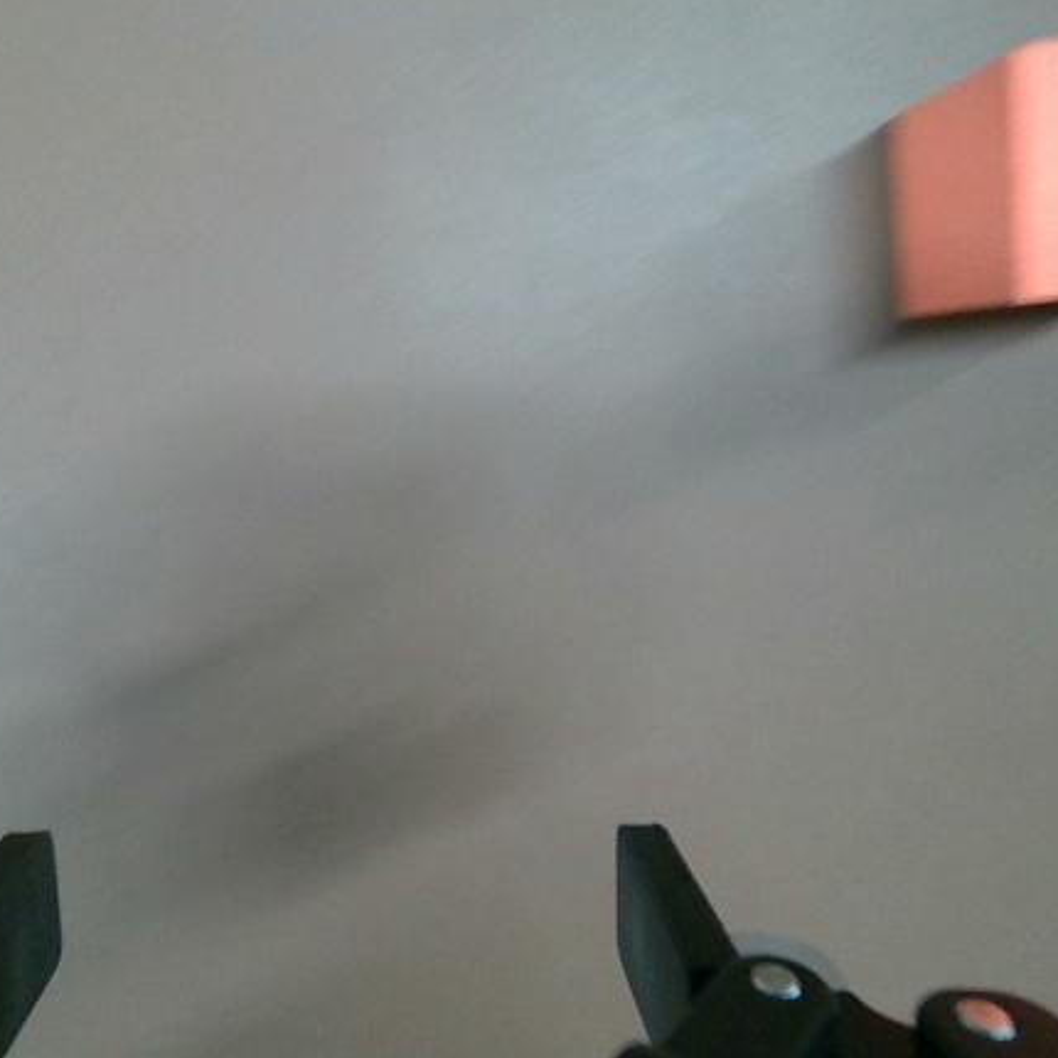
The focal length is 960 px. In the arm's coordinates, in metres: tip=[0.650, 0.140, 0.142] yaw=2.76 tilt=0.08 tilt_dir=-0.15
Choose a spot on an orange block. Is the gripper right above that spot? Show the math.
Orange block: at (1039, 171)
Going straight down, the gripper lands at: (396, 618)
Error right in the image: about 0.159 m
Error up in the image: about 0.126 m
Image right, in the arm's axes = (cos(yaw), sin(yaw)) = (cos(2.76), sin(2.76)) = (-0.928, 0.372)
Image up, in the arm's axes = (-sin(yaw), cos(yaw)) = (-0.372, -0.928)
Move = error right * image right + error up * image up = 0.159 * (-0.928, 0.372) + 0.126 * (-0.372, -0.928) = (-0.194, -0.058) m
Target = tip + move = (0.650, 0.140) + (-0.194, -0.058) = (0.456, 0.082) m
Distance to move = sqrt((-0.194)^2 + (-0.058)^2) = 0.202 m
Lined up (within 0.02 m)? 0.202 >= 0.02, so no
